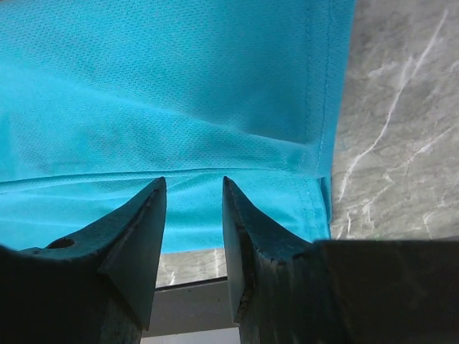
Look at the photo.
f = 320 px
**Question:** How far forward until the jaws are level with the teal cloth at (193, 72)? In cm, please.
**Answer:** 4.3 cm

